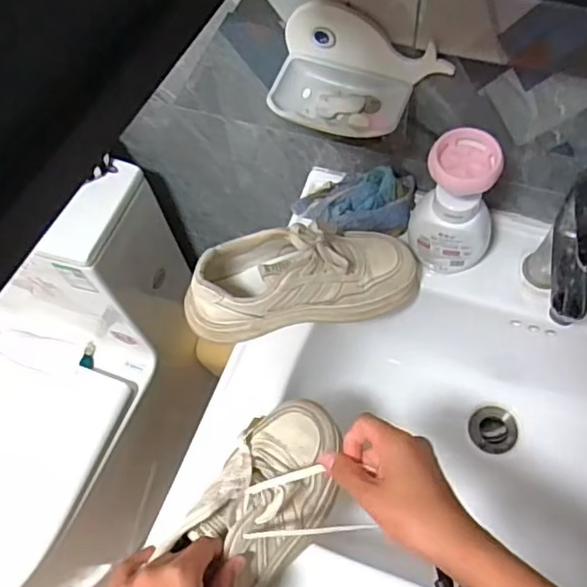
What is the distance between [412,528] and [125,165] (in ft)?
1.940

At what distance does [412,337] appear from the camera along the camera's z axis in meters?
0.736

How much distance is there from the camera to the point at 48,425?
93.3 cm

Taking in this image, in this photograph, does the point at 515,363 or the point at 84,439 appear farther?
the point at 84,439

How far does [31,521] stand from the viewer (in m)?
0.878

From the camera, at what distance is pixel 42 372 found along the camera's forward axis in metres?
0.968

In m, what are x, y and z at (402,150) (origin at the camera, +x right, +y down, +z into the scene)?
(0.119, -0.156, 0.639)

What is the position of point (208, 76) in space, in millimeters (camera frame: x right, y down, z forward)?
(-94, -239, 650)

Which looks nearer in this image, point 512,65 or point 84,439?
point 512,65

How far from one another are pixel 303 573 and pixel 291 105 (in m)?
0.428

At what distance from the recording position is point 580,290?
20.07 inches

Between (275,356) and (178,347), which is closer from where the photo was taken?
(275,356)

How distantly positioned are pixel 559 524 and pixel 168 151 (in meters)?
0.660

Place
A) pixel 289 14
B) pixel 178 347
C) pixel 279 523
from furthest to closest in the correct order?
pixel 178 347 → pixel 289 14 → pixel 279 523

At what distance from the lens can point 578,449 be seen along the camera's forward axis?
63.6 centimetres

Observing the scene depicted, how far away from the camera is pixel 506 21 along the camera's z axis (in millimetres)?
477

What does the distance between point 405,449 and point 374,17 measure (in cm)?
36.5

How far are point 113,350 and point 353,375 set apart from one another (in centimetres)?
46.4

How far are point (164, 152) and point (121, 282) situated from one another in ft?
0.646

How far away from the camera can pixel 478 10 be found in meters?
0.481

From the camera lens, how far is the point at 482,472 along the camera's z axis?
684mm

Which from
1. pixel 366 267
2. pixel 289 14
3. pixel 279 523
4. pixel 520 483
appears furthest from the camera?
pixel 520 483

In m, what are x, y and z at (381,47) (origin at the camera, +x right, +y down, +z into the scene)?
(0.080, -0.223, 0.530)
